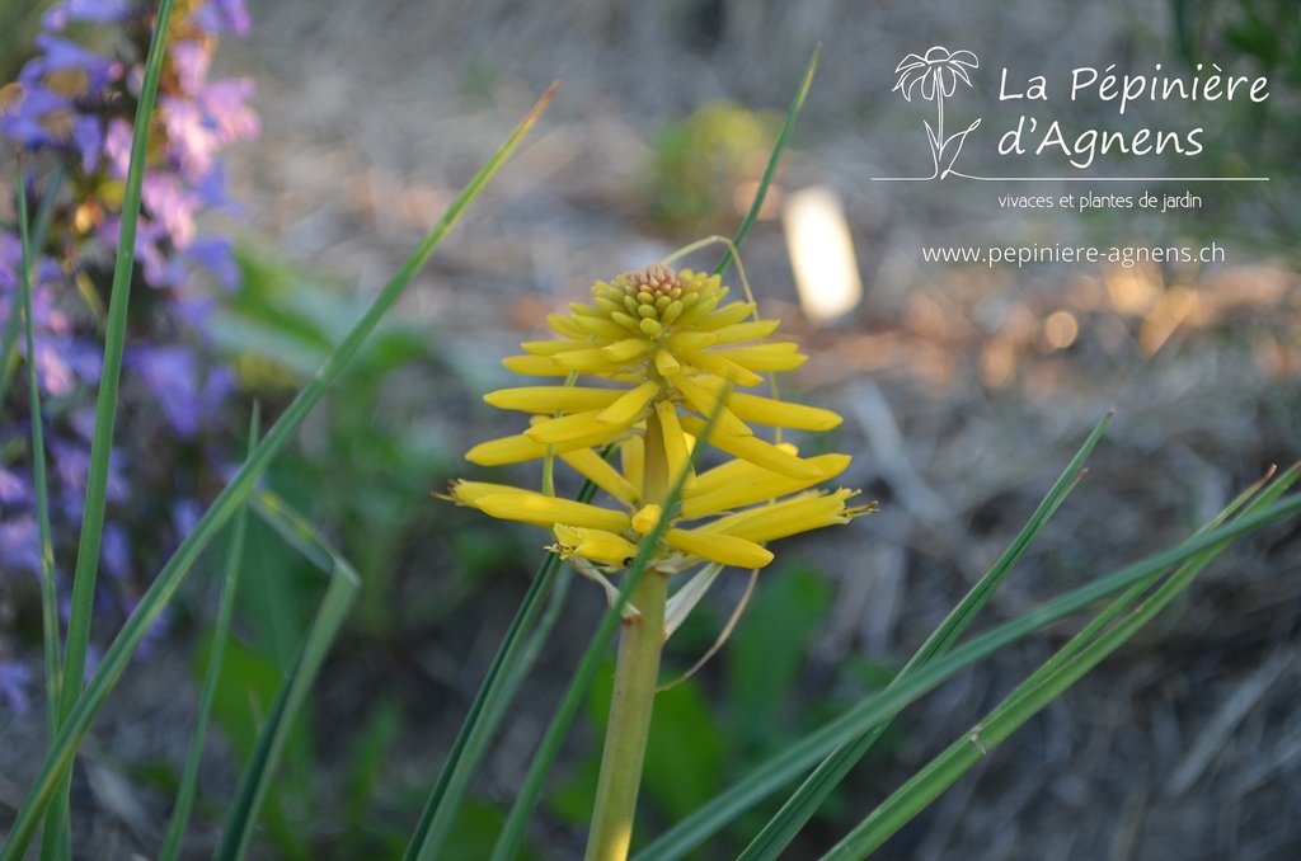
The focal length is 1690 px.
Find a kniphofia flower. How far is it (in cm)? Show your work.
Location: (656, 432)
Edge pixels: (484, 396), (870, 506)
Size in pixels = √((870 - 484)² + (506 - 396)²) = 401 px
Physical size ≈ 7.0 cm
Distance = focal length · physical size / size in pixels = 1690 · 7.0 / 401 = 29.5 cm
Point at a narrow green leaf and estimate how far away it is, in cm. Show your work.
Location: (40, 471)
Edge pixels: (19, 159), (55, 733)
Size in pixels = √((55 - 19)² + (733 - 159)²) = 575 px
Physical size ≈ 10.6 cm
Distance = focal length · physical size / size in pixels = 1690 · 10.6 / 575 = 31.2 cm
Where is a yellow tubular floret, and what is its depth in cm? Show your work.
Location: (760, 488)
Edge pixels: (681, 512), (849, 461)
Size in pixels = √((849 - 681)² + (512 - 461)²) = 176 px
Physical size ≈ 3.1 cm
Distance = focal length · physical size / size in pixels = 1690 · 3.1 / 176 = 29.8 cm
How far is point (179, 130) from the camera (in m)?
0.462
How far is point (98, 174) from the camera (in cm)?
43.9
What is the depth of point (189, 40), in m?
0.465
